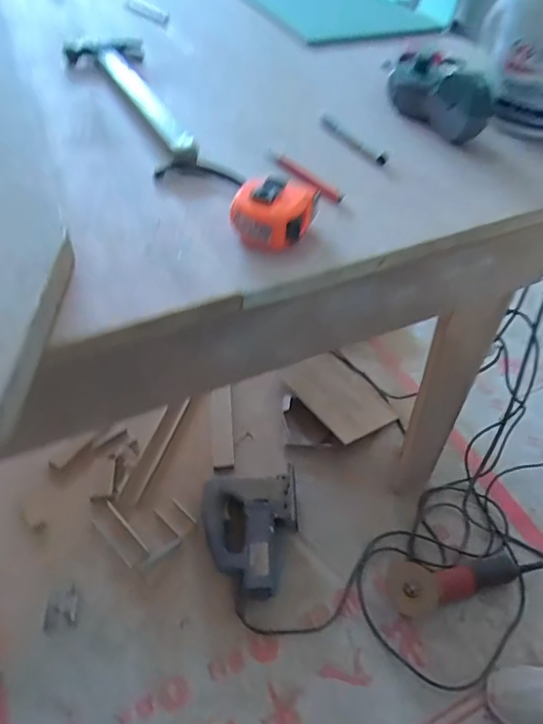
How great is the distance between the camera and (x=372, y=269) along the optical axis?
0.446 m

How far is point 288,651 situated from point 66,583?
0.448 meters

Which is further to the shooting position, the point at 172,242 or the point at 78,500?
the point at 78,500

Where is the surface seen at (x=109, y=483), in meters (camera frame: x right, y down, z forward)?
(-0.355, 0.268, 1.092)

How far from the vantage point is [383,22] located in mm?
927

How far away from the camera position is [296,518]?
1033 mm

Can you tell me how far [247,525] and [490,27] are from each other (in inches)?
35.10

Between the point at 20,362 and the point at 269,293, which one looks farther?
the point at 269,293

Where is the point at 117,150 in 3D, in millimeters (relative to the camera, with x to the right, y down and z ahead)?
(-172, -235, 554)

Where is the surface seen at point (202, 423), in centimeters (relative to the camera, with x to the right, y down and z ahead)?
(-16.1, 14.4, 116.7)

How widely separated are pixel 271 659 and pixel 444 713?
304 mm

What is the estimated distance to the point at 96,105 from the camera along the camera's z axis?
0.637 metres

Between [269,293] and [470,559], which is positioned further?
[470,559]

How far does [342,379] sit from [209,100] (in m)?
0.778

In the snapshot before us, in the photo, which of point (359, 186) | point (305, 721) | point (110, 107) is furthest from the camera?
point (305, 721)

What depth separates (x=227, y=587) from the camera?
961 mm

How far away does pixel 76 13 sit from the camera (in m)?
0.884

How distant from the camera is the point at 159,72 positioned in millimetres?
700

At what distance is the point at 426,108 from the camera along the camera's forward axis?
58.5 centimetres

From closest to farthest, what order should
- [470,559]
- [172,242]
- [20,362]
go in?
[20,362] → [172,242] → [470,559]

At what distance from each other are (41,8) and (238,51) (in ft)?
1.503

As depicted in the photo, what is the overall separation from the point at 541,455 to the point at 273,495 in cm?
65.5

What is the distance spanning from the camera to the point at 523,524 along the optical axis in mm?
1076
